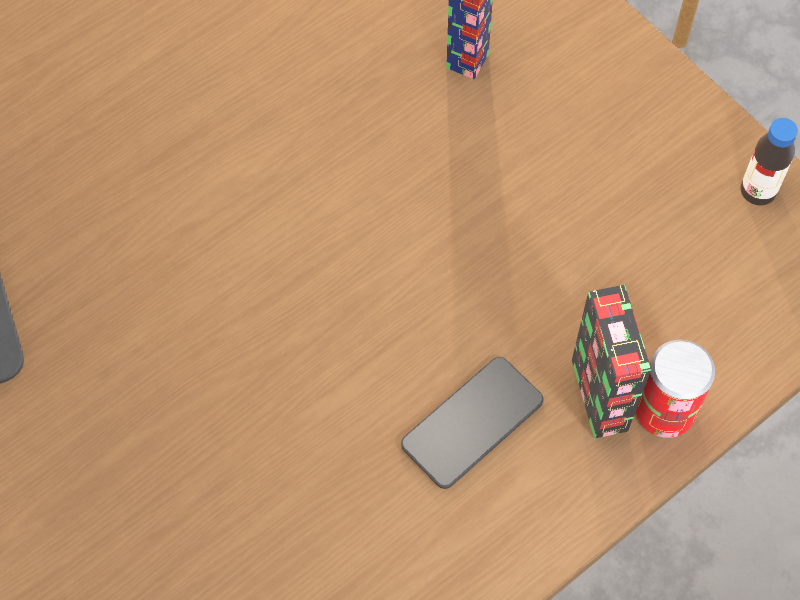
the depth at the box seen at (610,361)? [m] 1.44m
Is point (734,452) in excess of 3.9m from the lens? nope
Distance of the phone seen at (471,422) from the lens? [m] 1.59m
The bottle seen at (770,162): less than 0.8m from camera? nope
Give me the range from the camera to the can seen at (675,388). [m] 1.48m
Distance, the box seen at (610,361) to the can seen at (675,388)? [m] 0.09m
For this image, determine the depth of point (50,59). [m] 1.81m
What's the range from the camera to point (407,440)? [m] 1.58m
